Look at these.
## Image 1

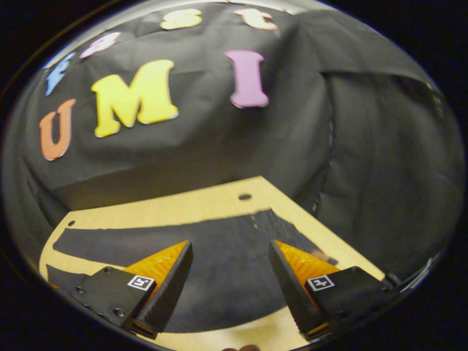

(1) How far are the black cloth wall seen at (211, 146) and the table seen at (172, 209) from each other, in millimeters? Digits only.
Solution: 318
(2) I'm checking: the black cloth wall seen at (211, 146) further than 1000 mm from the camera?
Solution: No.
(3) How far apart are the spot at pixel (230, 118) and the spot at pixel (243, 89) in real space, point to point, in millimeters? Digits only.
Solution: 148
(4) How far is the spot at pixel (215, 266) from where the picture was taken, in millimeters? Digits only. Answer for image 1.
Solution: 278
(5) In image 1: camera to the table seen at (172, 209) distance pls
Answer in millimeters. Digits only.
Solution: 543
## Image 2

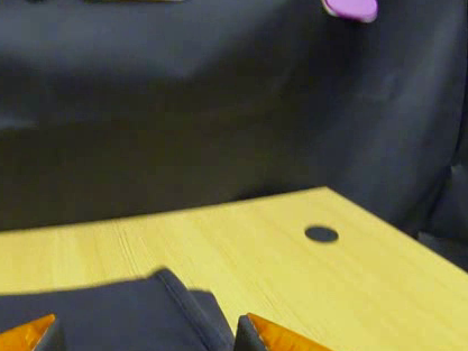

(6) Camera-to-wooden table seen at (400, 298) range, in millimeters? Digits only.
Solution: 381
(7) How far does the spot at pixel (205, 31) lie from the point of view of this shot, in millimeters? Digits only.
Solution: 398
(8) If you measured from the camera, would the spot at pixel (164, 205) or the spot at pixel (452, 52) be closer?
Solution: spot at pixel (164, 205)
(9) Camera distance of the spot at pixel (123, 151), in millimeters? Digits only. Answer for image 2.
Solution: 408
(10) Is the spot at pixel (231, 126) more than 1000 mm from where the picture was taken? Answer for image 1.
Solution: No.
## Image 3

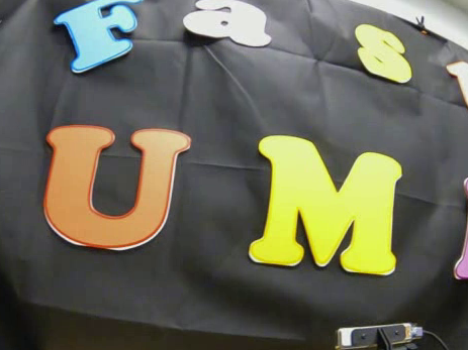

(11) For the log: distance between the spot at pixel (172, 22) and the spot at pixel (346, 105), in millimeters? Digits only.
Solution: 516
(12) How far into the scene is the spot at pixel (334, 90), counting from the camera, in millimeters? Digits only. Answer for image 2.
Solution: 542
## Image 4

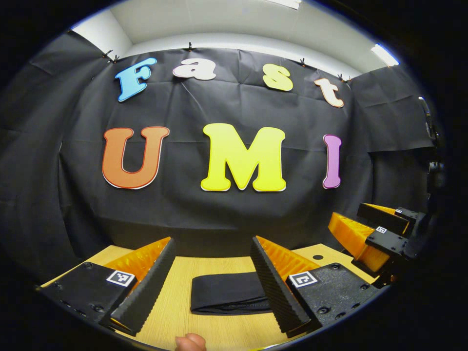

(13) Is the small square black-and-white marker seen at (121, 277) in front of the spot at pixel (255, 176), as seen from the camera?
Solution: Yes.
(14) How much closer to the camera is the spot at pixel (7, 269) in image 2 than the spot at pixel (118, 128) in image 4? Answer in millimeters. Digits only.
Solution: 165
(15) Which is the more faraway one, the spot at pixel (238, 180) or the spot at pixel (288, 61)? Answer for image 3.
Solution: spot at pixel (288, 61)
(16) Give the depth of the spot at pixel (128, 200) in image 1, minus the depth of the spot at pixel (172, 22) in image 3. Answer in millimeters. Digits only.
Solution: -219
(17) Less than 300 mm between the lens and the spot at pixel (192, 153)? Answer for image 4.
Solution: No.
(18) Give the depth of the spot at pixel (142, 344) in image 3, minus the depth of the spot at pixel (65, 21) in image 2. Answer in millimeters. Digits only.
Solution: 225
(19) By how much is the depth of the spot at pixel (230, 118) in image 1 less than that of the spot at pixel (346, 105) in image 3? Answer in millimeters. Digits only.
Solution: 211
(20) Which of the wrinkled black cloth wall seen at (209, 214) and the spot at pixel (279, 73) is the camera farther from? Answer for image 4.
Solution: spot at pixel (279, 73)
